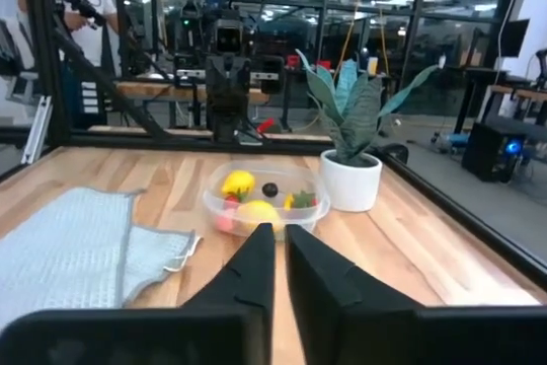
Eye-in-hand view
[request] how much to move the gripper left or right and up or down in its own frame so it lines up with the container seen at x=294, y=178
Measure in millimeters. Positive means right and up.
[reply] (+50, -126)
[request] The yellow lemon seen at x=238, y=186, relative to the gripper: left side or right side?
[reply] left
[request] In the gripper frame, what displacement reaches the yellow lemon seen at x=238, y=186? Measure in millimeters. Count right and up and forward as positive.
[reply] (-37, -119, +350)
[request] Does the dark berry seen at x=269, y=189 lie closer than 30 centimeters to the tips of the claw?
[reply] no
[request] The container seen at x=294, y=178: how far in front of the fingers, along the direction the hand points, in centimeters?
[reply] 40.0
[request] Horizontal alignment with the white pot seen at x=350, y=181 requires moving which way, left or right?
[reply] right
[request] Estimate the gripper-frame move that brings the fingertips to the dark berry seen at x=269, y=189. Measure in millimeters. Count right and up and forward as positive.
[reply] (+10, -137, +385)
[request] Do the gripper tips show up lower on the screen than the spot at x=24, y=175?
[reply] yes
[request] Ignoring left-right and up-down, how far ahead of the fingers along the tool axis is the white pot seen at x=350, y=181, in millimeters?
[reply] 368
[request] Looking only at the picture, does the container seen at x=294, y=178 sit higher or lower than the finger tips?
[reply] higher
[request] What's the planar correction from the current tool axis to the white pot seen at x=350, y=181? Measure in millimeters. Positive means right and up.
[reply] (+131, -119)
